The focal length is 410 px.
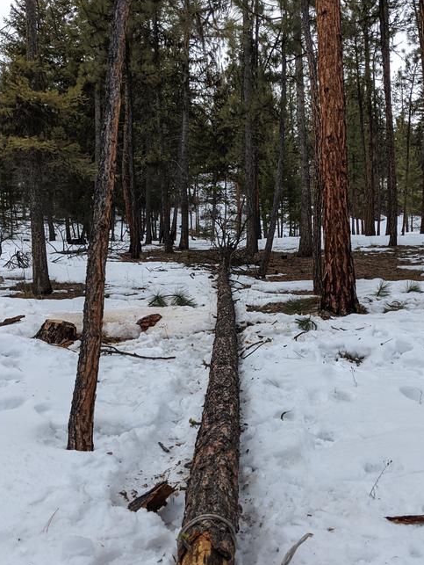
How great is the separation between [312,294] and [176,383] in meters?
5.07

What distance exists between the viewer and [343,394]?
3.81 meters

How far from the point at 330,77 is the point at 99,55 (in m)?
11.5

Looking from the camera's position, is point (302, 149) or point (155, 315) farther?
point (302, 149)

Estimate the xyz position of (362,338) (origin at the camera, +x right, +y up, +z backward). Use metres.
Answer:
(1.91, -0.72, -5.09)

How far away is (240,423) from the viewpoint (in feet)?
11.3

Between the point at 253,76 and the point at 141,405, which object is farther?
the point at 253,76

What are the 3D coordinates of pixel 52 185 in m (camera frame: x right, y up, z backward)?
(-6.52, 3.94, -17.83)

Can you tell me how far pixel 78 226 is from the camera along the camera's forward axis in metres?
36.1

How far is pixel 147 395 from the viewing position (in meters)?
4.08

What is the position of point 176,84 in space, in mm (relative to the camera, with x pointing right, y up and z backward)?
(-1429, 8340, -18171)

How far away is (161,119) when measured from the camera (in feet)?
61.7

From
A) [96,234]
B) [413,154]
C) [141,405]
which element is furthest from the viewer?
[413,154]

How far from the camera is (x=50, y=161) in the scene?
10258 millimetres

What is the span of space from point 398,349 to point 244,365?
1851mm

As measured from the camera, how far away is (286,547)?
212 centimetres

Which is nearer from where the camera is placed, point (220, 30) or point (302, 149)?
point (220, 30)

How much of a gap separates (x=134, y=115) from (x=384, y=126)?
19.0m

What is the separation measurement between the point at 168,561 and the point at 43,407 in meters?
2.04

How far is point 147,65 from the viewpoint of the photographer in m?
16.0

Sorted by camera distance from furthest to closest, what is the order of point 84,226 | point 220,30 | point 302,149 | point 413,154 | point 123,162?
1. point 413,154
2. point 84,226
3. point 123,162
4. point 302,149
5. point 220,30

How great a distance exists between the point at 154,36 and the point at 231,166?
6772mm

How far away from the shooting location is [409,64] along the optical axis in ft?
66.8
